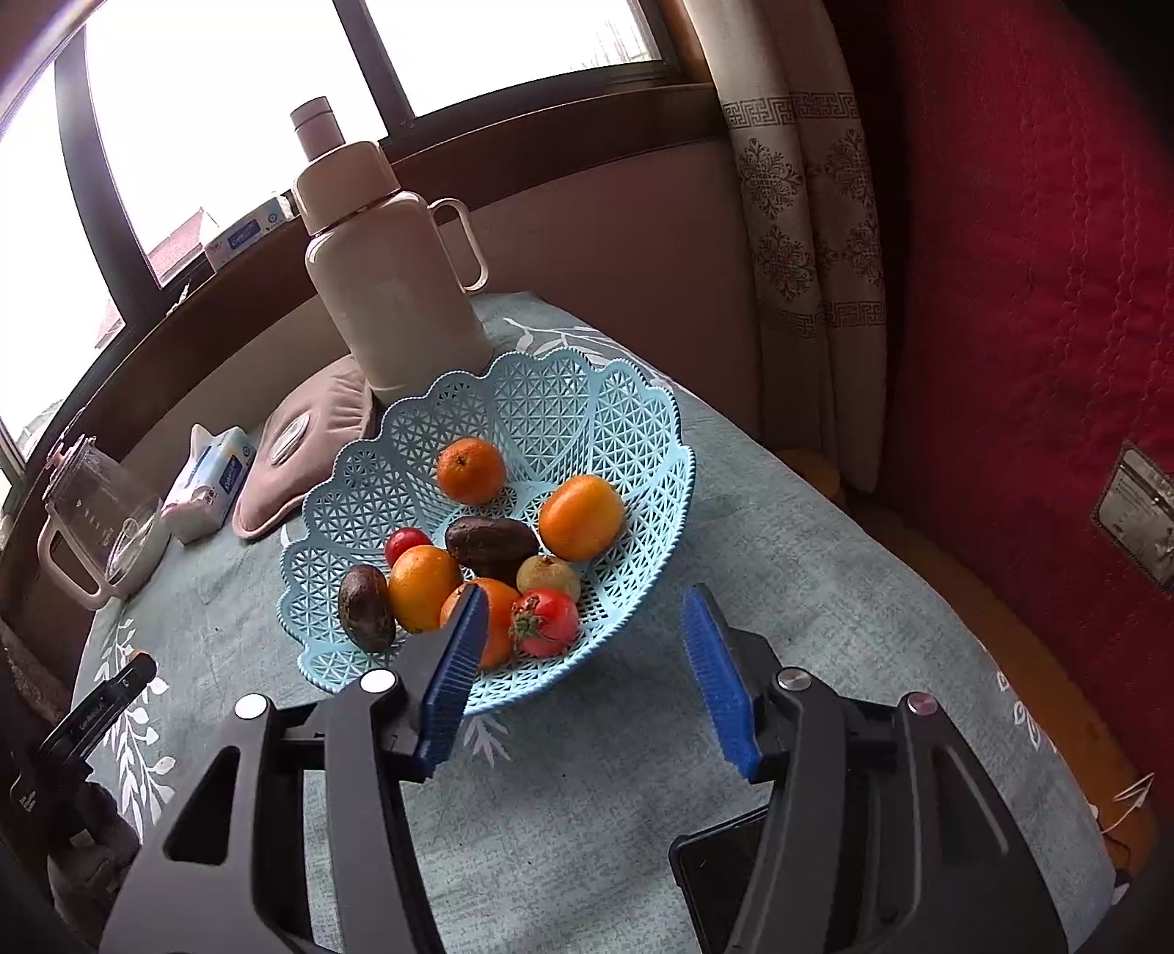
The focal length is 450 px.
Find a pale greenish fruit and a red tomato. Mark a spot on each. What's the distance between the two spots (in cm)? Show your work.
Pale greenish fruit: at (548, 577), depth ≈ 18.7 cm
Red tomato: at (544, 622), depth ≈ 15.9 cm
Offset in the image plane ≈ 1.1 cm
Depth offset = 18.7 - 15.9 = 2.8 cm
Straight-line distance = √(offset in the image plane² + depth offset²) = √(1.1² + 2.8²) = 3.0 cm
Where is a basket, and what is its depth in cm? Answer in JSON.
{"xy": [630, 410], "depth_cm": 22.9}
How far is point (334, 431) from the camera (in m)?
0.328
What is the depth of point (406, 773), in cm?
6.0
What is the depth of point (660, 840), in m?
0.118
